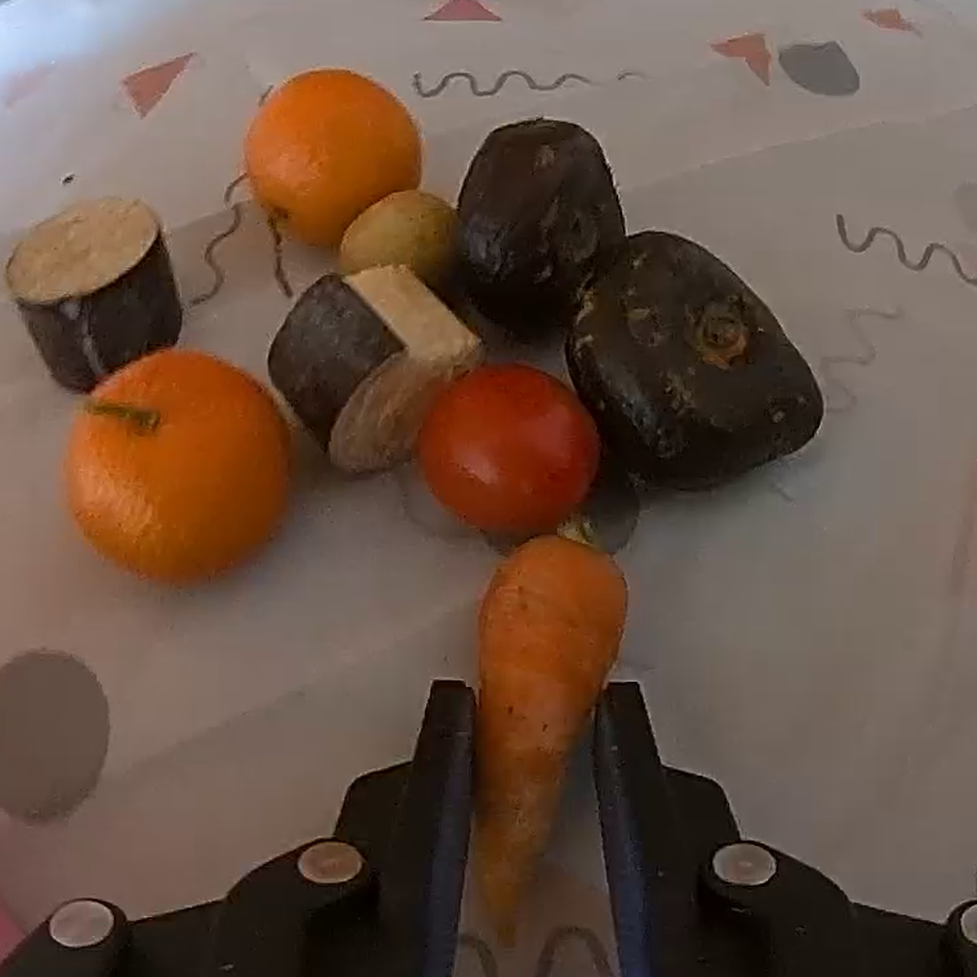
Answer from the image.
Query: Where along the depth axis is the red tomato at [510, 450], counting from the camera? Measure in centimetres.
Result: Estimated at 13.0 centimetres.
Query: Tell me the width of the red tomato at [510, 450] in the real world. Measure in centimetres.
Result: About 2.9 centimetres.
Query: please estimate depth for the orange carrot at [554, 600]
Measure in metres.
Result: The orange carrot at [554, 600] sits about 0.118 metres away.
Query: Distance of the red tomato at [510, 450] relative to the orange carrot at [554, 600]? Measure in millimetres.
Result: Estimated: 26 millimetres.
